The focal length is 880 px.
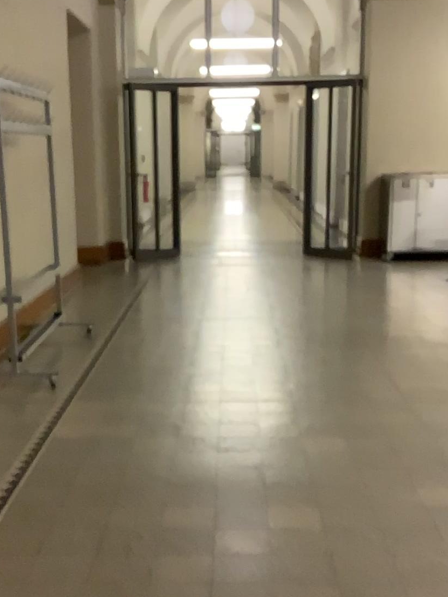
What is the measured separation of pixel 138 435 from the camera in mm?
4153

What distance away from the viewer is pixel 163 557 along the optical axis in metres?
2.91

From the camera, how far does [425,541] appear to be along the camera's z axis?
9.97 feet

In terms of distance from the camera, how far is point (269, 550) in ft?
9.77

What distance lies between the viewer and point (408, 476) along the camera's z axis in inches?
143

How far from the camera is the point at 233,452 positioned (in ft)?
13.0
